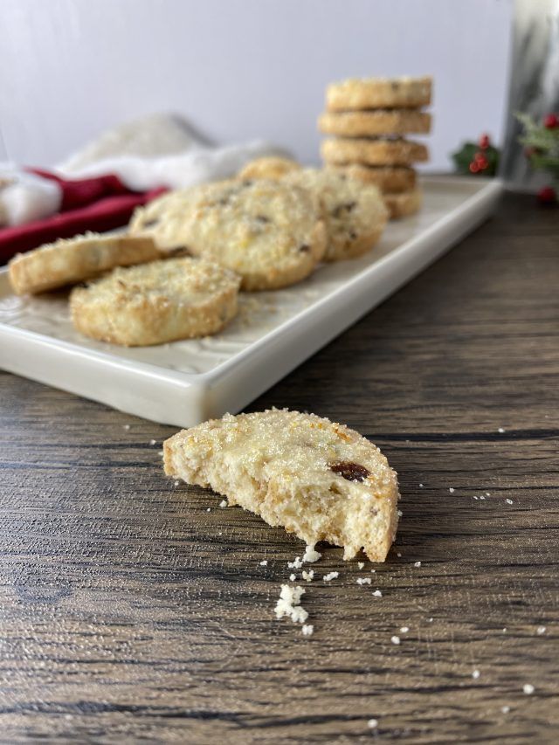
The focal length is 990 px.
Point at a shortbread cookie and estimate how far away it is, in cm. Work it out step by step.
Position in the image: (294, 475)
Edge pixels: (175, 435), (396, 512)
Size in pixels = sqrt((396 - 175)^2 + (512 - 435)^2) = 234 px
Real size ≈ 5.6 cm
Depth = focal length * real size / size in pixels = 990 * 5.6 / 234 = 23.7 cm
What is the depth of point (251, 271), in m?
0.311
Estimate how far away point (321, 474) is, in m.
0.235
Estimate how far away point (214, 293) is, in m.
0.287
